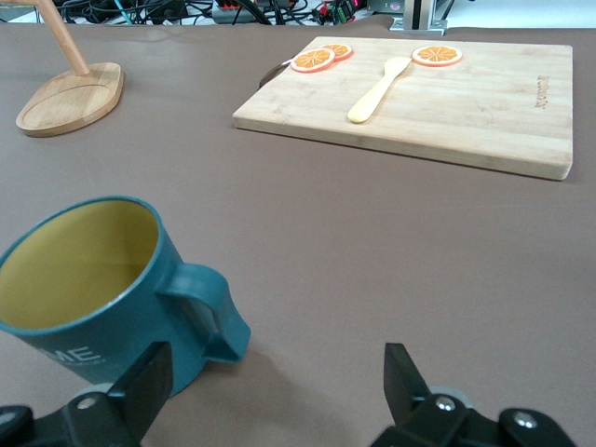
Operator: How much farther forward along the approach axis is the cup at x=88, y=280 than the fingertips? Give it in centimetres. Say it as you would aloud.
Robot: Six centimetres.
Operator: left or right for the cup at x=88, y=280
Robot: Left.
